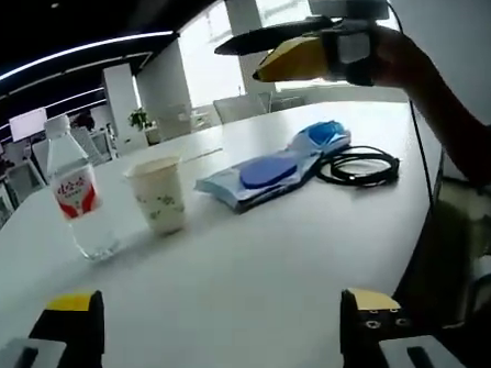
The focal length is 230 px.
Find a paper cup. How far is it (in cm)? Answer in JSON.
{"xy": [155, 180], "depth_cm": 25.0}
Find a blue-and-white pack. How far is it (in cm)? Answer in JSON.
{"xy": [245, 186], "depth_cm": 34.6}
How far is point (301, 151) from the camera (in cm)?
42.1
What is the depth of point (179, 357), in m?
0.120
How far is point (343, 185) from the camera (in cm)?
30.5
